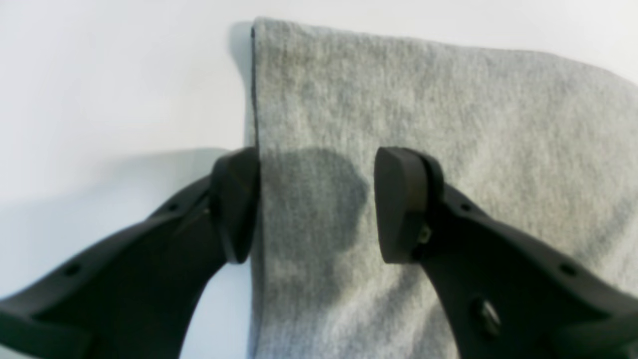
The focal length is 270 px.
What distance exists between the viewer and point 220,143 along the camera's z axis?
0.127 m

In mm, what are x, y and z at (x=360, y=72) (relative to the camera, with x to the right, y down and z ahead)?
(19, -56, 138)

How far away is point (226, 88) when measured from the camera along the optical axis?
0.131 metres

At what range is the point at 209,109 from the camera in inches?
5.09

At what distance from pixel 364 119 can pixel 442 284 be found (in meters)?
0.084

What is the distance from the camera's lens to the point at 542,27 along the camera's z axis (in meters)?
0.167

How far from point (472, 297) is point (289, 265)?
0.073 metres

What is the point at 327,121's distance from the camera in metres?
0.132

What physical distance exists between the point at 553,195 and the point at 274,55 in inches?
6.62

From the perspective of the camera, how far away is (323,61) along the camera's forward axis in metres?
0.134

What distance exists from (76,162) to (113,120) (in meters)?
0.025

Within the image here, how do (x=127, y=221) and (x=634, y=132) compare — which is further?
(x=634, y=132)

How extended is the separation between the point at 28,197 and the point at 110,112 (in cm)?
5.3

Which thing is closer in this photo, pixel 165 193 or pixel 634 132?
pixel 165 193

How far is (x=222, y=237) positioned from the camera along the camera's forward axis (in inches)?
3.32

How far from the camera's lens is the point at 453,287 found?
0.079m

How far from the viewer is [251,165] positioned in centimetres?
9.3

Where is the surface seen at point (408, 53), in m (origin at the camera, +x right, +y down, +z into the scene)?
(0.046, -0.069, 0.145)

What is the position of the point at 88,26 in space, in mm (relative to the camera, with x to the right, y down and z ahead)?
(-114, -75, 128)

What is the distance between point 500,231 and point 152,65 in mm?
157
